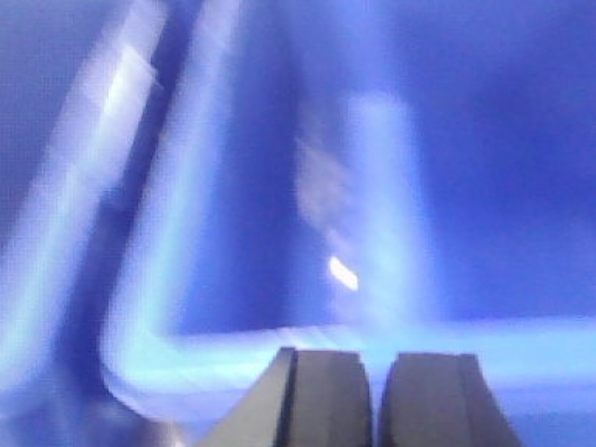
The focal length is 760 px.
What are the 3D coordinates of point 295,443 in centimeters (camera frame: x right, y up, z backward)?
(0.0, -2.8, -9.7)

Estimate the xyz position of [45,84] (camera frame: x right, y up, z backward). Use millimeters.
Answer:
(-181, 100, -573)

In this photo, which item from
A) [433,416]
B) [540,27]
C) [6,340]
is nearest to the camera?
[433,416]

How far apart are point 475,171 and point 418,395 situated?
52.3 centimetres

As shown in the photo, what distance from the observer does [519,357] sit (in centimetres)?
25.2

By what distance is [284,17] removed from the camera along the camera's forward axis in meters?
0.652

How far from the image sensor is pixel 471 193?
587 millimetres

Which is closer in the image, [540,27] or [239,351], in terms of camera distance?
[239,351]

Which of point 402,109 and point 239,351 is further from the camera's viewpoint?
point 402,109

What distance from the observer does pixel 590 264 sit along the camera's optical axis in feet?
1.692

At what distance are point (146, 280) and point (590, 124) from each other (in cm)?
48.5

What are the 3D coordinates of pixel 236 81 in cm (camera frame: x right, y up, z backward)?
(-3.6, 8.4, -45.6)

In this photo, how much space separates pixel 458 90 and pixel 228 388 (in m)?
0.501

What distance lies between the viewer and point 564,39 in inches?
25.96

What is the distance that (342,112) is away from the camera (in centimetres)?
68.8

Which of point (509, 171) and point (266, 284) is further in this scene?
point (509, 171)

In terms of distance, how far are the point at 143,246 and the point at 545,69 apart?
487mm

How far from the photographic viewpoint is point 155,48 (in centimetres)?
48.5

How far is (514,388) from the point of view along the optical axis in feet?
0.821

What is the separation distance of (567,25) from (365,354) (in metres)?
0.482

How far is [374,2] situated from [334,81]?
80 millimetres

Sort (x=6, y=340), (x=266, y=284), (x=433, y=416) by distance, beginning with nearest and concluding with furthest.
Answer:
(x=433, y=416) → (x=6, y=340) → (x=266, y=284)

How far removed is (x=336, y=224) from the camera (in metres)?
0.569
